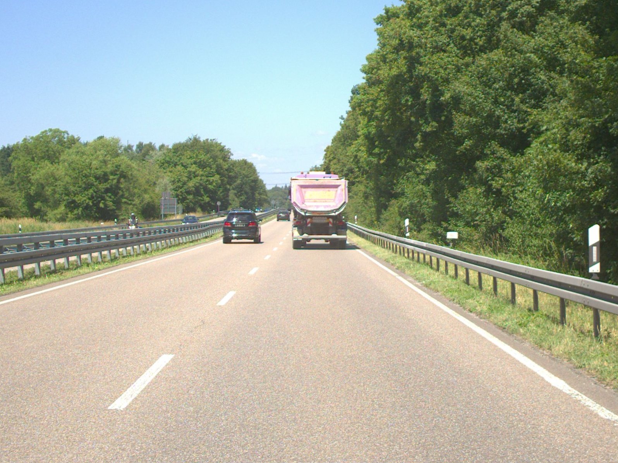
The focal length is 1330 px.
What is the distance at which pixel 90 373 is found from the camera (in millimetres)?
12537

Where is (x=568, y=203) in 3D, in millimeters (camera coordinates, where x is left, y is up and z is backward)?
(-5123, 557, -26214)

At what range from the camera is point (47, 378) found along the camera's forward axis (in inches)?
476

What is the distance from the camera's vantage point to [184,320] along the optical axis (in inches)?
744

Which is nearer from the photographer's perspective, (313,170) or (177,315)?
(177,315)

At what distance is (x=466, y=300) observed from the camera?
23.0 meters

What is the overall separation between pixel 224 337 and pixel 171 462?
8035 millimetres

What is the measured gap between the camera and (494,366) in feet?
43.7

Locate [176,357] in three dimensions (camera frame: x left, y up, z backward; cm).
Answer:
(138, -131, -1386)

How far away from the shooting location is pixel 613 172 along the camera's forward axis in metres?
20.4

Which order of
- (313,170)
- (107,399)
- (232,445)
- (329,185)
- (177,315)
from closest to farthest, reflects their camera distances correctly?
(232,445) < (107,399) < (177,315) < (329,185) < (313,170)

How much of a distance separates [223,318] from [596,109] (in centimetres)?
755

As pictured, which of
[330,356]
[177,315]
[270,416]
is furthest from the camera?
[177,315]

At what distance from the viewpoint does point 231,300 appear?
23.0 meters

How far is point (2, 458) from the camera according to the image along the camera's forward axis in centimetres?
817

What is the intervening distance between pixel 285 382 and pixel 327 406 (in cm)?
149

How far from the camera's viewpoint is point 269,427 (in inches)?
370

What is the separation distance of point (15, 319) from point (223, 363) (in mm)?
6118

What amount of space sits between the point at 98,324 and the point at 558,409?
8982 mm

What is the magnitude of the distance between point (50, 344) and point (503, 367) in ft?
17.1

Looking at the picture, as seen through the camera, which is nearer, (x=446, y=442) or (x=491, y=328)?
(x=446, y=442)

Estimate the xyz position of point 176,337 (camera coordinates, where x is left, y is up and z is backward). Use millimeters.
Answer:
(1597, -1276, -16058)

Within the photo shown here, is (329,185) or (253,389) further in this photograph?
(329,185)
